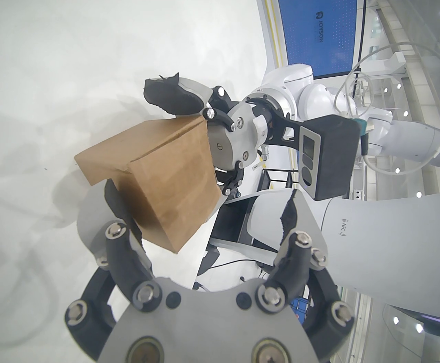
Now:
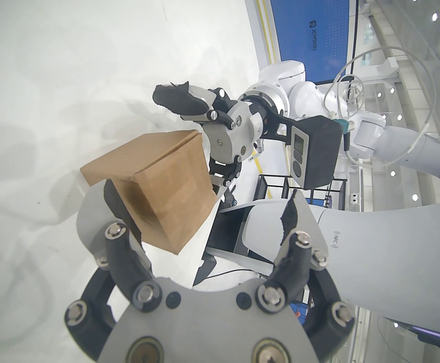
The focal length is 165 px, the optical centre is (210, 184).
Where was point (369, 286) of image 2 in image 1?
[376, 274]
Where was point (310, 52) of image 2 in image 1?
[316, 43]
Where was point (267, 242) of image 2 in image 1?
[271, 233]
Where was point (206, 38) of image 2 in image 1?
[215, 19]
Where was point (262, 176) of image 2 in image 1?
[266, 170]
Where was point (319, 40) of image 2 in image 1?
[326, 32]
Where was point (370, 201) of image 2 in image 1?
[373, 198]
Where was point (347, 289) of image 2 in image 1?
[353, 277]
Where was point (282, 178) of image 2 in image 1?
[286, 173]
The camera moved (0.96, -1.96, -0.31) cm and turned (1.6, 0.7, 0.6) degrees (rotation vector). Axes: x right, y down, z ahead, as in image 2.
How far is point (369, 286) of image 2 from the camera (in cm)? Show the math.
Same point in image 1: (376, 274)
Lens distortion: too large to triangulate
Depth by eye ≈ 28.7 cm
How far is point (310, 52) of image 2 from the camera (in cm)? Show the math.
Same point in image 1: (316, 43)
Lens distortion: too large to triangulate
Depth by eye ≈ 223.7 cm
